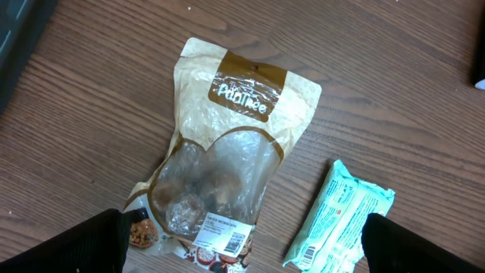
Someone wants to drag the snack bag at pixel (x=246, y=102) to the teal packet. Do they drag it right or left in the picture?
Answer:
right
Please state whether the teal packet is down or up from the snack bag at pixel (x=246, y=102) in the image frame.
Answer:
down
